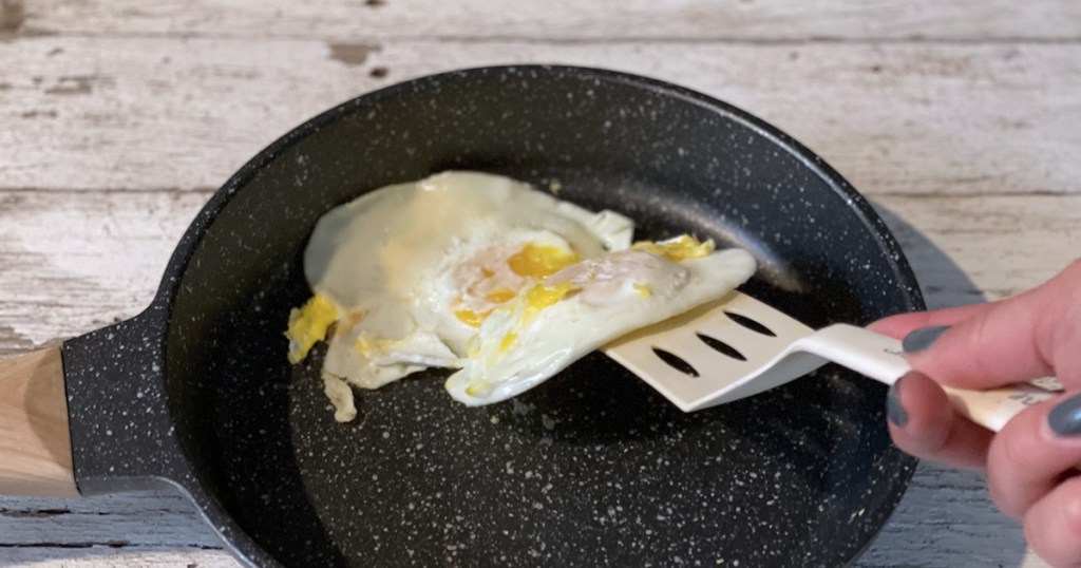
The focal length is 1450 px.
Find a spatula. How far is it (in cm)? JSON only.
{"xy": [781, 356], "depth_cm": 40.3}
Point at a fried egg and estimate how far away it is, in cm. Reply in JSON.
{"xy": [485, 286], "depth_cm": 47.5}
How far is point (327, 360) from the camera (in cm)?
46.6
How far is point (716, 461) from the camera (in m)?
0.448
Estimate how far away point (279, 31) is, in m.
0.592
